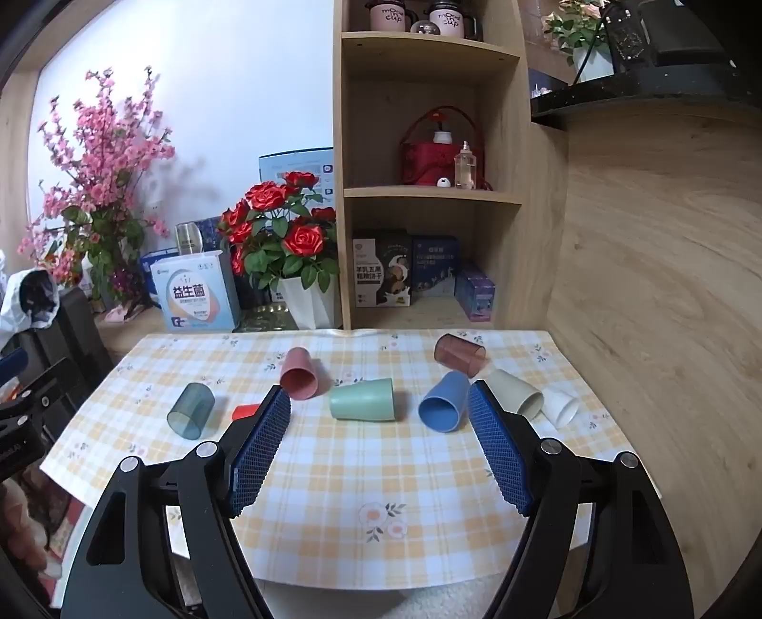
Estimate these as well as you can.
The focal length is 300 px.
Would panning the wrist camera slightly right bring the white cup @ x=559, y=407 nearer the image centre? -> Yes.
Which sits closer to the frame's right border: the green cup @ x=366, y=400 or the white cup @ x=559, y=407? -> The white cup.
